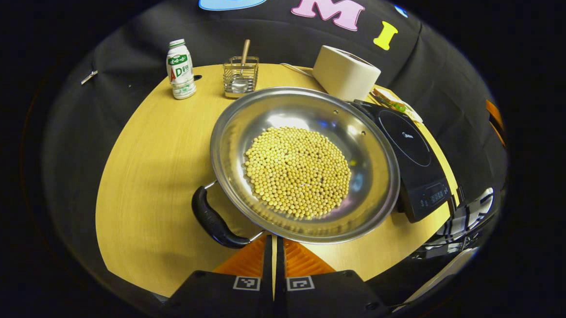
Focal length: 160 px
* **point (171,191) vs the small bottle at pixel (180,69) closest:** point (171,191)
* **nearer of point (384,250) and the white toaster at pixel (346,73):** point (384,250)
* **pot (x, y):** (303,162)
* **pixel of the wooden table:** (157,162)
